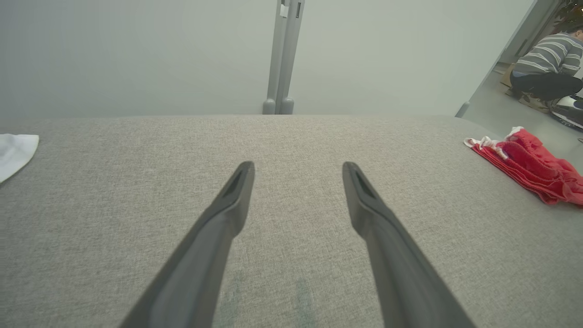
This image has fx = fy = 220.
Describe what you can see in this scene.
Two dark gripper fingers point out over a mostly empty surface covered in grey fabric. Bunched red fabric lies on the right and a bit of something white shows at the left edge. A pale panel with a grey upright stands behind, and someone in a striped top is partly visible in the upper right.
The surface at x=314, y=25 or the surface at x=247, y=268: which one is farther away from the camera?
the surface at x=314, y=25
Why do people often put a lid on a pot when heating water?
The lid traps heat and steam, so the water boils sooner.
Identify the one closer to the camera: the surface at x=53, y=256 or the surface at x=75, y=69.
the surface at x=53, y=256
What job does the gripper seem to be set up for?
It may be about to handle the fabric items on the table, though nothing is being gripped yet.
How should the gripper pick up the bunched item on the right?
Pinch a raised fold gently.
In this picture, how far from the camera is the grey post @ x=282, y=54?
roughly 23.2 inches
